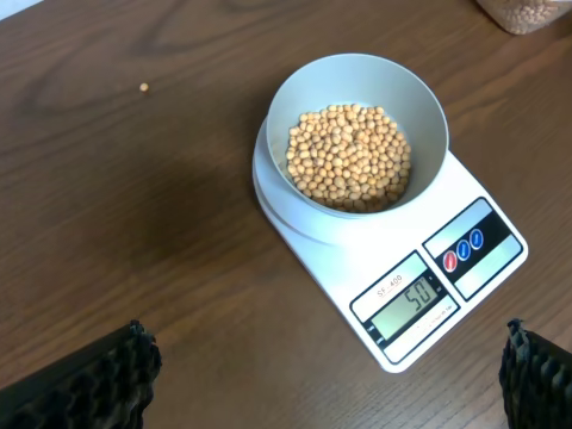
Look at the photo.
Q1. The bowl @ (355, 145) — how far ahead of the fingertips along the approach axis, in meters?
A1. 0.207m

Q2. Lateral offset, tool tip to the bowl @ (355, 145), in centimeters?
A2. right by 1.7cm

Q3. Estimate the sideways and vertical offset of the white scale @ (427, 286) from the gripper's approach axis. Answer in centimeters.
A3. right by 7.1cm, down by 10.3cm

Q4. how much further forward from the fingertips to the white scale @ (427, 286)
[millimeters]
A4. 166mm

